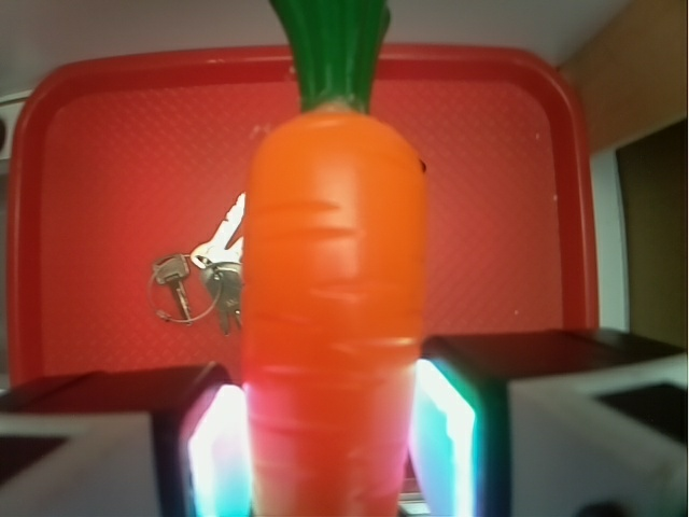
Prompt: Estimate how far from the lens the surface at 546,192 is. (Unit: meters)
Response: I'd estimate 0.257 meters.

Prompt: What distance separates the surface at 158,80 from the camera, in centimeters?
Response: Maybe 24.9 centimeters.

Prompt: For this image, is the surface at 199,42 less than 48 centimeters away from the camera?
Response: Yes

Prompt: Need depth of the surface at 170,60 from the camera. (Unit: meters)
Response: Roughly 0.242 meters.

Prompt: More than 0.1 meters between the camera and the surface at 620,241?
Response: Yes

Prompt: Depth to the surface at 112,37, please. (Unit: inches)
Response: Somewhere near 9.0 inches.

